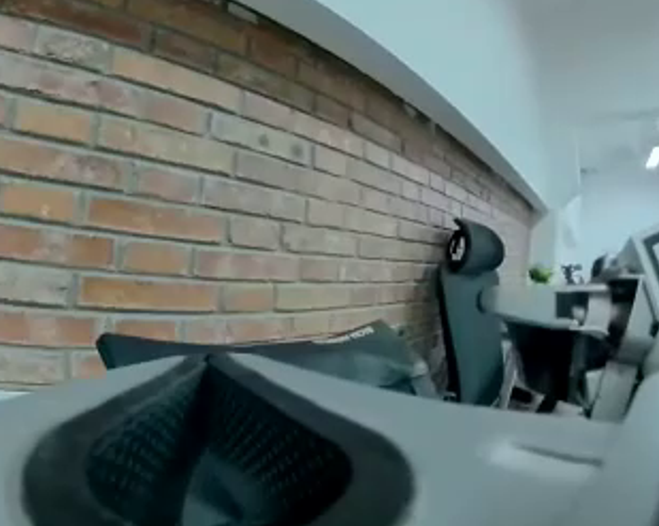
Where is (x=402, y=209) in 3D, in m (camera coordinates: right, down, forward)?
(0.207, -0.145, 0.942)

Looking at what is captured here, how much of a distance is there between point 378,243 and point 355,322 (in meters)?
0.206

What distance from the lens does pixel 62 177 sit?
313 mm

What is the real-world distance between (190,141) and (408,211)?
0.685 m

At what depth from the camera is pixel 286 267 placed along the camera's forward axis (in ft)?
2.096

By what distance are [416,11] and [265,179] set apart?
586 mm

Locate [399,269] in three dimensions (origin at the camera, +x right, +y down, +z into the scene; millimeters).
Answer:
(198, 19, 963)

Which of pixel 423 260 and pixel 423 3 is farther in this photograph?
pixel 423 260

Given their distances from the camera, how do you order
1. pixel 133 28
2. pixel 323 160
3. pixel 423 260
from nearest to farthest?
pixel 133 28
pixel 323 160
pixel 423 260

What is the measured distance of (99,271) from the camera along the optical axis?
373 millimetres

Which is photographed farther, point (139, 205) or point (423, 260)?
point (423, 260)

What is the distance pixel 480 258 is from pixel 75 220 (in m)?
1.109

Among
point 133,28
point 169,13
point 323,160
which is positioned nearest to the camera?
point 133,28

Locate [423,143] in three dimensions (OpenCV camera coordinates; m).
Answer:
(0.309, -0.361, 1.013)

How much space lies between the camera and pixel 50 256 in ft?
1.040

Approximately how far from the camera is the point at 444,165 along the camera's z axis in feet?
3.750

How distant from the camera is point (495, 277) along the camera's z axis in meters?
1.298

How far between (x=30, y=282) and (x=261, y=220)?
0.394 metres

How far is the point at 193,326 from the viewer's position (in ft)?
1.647

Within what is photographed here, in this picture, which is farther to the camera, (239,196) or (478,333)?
(478,333)

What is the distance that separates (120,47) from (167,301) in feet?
1.341

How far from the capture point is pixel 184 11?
0.397 meters

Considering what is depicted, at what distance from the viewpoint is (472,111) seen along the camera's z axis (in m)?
0.940
